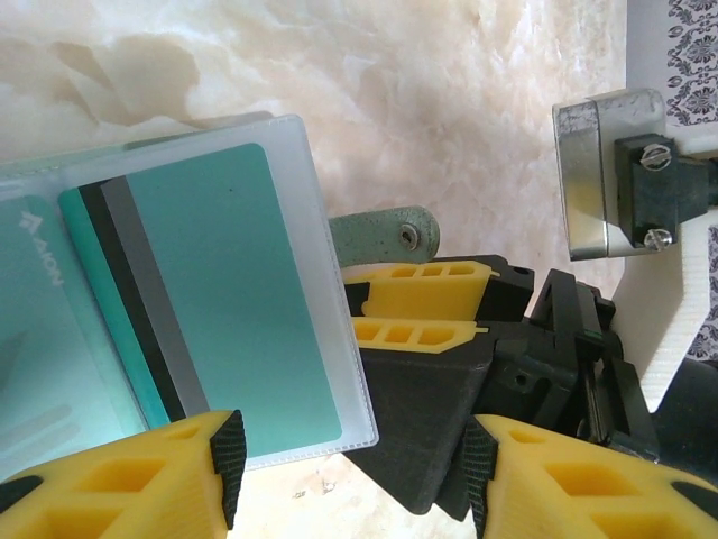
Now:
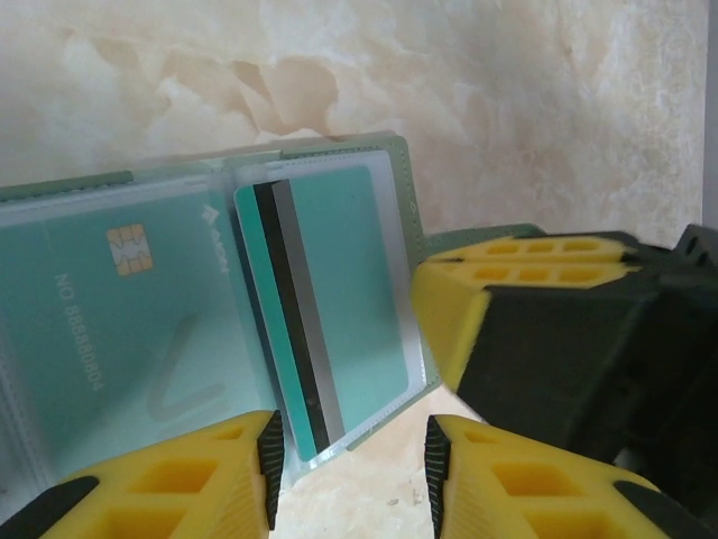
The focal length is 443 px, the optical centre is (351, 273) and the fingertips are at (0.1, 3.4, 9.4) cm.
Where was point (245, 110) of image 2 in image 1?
[76, 99]
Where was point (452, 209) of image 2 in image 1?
[349, 191]
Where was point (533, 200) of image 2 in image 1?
[442, 175]
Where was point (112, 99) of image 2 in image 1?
out of view
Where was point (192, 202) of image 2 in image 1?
[6, 210]
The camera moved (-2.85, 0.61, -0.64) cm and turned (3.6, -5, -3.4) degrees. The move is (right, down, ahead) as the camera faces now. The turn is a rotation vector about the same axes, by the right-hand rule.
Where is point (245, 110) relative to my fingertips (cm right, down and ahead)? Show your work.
Match in image 1: (76, 99)
Lens distortion: small
With the camera's turn undone = (76, 99) rotated by (-3.6, 5, 3.4) degrees = (141, 124)
Parallax in x = 141 − 245 = -104 px
Pixels from centre = 141 − 351 = -210 px
Depth = (focal length × move right − pixels from centre × move ahead) / parallax = (443 × (-2.85) − (-210) × (-0.64)) / (-104) = (-1262.55 − 134.4) / (-104) = -1396.95 / (-104) = 13.4 cm
Right of the camera = (x − centre x) × depth / focal length = (245 − 351) × 13.4 / 443 = -3.2 cm
Down from the camera = (y − centre y) × depth / focal length = (110 − 273) × 13.4 / 443 = -4.9 cm
Offset = (right, down, depth) − fingertips = (-3.2, -4.9, 13.4) − (0.1, 3.4, 9.4) = (-3.3, -8.3, 4.0) cm
Is that point where the fingertips would close? no
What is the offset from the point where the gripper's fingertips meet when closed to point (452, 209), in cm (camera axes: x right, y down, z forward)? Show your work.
Match in image 1: (349, 191)
Lens distortion: small
With the camera's turn undone = (349, 191) rotated by (-3.6, 5, 3.4) degrees = (392, 220)
Parallax in x = 392 − 452 = -60 px
Pixels from centre = 392 − 351 = 41 px
Depth = (focal length × move right − pixels from centre × move ahead) / parallax = (443 × (-2.85) − 41 × (-0.64)) / (-60) = (-1262.55 − (-26.24)) / (-60) = -1236.31 / (-60) = 20.6 cm
Right of the camera = (x − centre x) × depth / focal length = (452 − 351) × 20.6 / 443 = 4.7 cm
Down from the camera = (y − centre y) × depth / focal length = (209 − 273) × 20.6 / 443 = -3.0 cm
Offset = (right, down, depth) − fingertips = (4.7, -3.0, 20.6) − (0.1, 3.4, 9.4) = (4.6, -6.4, 11.2) cm
Is that point where the fingertips would close? no
